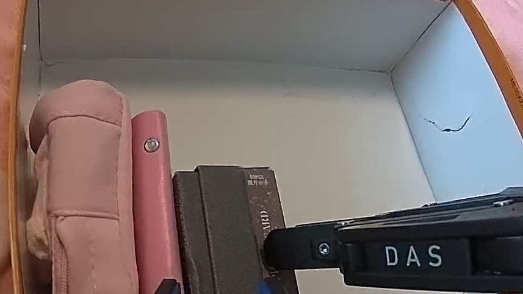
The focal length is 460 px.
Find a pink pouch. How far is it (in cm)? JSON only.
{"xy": [79, 226], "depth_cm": 16.2}
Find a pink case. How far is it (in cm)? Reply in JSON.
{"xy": [157, 240], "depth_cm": 18.1}
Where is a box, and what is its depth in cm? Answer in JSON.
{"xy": [360, 77], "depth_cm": 37.3}
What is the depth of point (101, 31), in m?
0.278
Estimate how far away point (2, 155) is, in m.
0.210
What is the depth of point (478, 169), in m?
0.298
